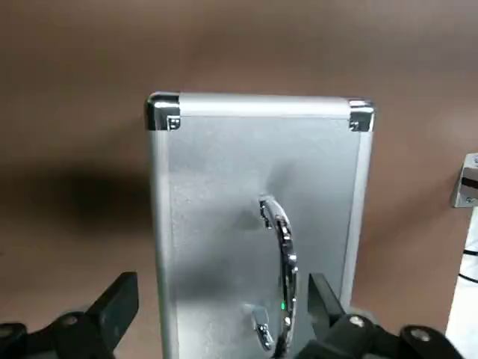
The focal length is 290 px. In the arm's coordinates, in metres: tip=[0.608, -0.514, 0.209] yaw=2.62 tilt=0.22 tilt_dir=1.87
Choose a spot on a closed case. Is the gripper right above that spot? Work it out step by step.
Closed case: pixel (216, 224)
Where the gripper would land: (218, 235)
Error right in the picture ~ 0.000 m
Error up in the picture ~ 0.008 m
Picture right, in the arm's axes = (cos(yaw), sin(yaw)) = (cos(2.62), sin(2.62)) = (-0.867, 0.498)
Picture up, in the arm's axes = (-sin(yaw), cos(yaw)) = (-0.498, -0.867)
Move = error right * picture right + error up * picture up = 0.000 * (-0.867, 0.498) + 0.008 * (-0.498, -0.867) = (-0.004, -0.007) m
Target = tip + move = (0.608, -0.514) + (-0.004, -0.007) = (0.604, -0.521) m
Length of the move = sqrt((-0.004)**2 + (-0.007)**2) = 0.008 m
Lined up (within 0.02 m)? 0.008 < 0.02, so yes
